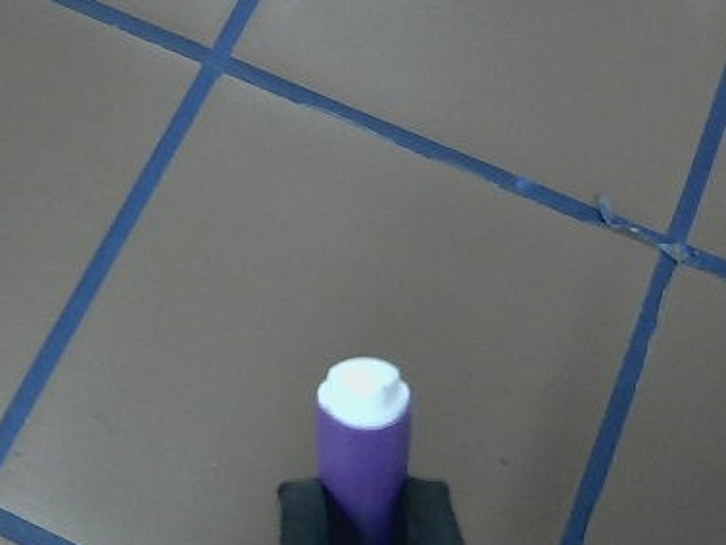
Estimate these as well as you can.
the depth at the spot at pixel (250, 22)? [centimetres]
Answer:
45.4
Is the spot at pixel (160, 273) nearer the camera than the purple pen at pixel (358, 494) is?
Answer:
No
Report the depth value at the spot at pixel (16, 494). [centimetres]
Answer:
38.0
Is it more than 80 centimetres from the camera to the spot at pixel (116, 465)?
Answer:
No
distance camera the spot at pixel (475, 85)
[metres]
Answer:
0.459
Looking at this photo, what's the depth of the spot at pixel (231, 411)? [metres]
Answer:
0.401
